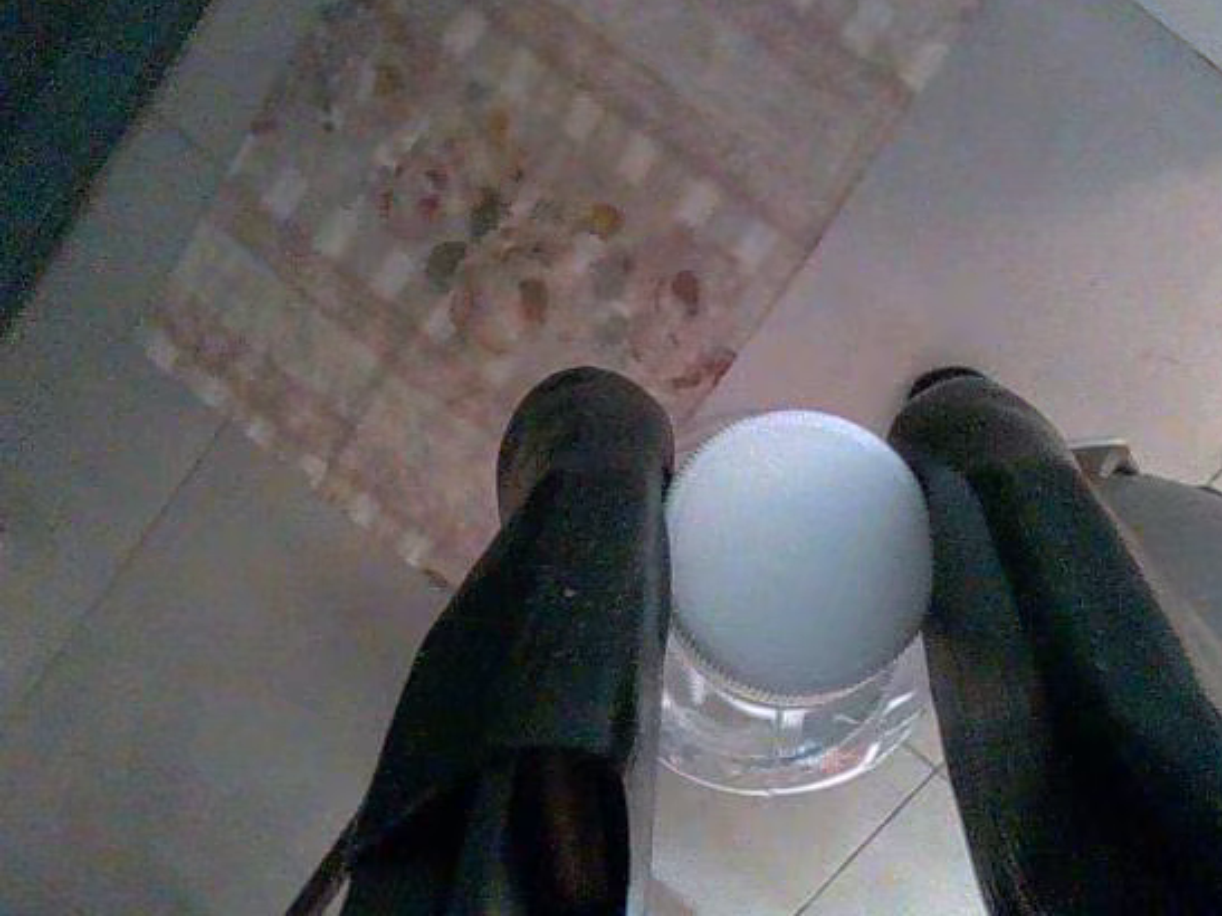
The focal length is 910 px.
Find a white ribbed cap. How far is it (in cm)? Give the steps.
Location: (800, 568)
Edge pixels: (789, 411), (811, 694)
Size in pixels = √((811 - 789)² + (694 - 411)²) = 284 px
Actual size ≈ 2.7 cm
Distance = focal length · actual size / size in pixels = 910 · 2.7 / 284 = 8.7 cm
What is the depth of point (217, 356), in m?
0.728
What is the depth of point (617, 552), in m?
0.072
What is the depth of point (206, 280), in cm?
72.3
